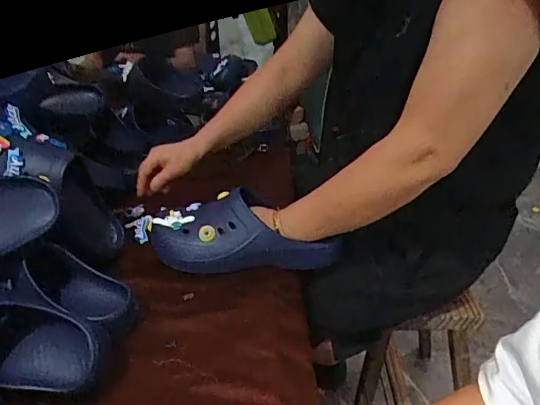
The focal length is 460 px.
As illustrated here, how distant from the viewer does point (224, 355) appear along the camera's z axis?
55.1 cm

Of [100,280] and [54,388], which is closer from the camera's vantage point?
[54,388]

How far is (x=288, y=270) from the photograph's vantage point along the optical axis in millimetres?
678

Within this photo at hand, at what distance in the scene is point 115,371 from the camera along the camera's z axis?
52.2 centimetres

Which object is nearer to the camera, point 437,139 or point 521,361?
point 521,361

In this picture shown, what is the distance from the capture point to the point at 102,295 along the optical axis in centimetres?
59.9

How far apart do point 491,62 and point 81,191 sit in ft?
1.868

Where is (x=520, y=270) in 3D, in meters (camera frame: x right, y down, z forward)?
(0.921, 0.250, 1.736)

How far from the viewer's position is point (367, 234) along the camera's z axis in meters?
0.659

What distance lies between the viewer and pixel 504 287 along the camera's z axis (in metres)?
1.701

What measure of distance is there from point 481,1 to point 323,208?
30.0cm

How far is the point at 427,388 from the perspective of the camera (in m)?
1.371

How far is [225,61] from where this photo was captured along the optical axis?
1.456 m

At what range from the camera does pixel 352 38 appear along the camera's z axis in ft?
1.993

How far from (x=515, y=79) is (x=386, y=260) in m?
0.297

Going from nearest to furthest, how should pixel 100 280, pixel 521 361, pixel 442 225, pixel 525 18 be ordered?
pixel 521 361
pixel 525 18
pixel 100 280
pixel 442 225

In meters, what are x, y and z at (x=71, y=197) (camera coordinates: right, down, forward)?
(-0.297, -0.007, 0.666)

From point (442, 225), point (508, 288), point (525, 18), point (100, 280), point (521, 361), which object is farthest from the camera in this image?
point (508, 288)

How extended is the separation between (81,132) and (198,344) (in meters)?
0.577

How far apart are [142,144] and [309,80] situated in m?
0.463

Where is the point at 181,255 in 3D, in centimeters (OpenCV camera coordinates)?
(-13.3, 8.0, 67.9)

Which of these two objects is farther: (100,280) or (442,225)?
(442,225)

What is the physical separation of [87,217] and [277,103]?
64.2 cm
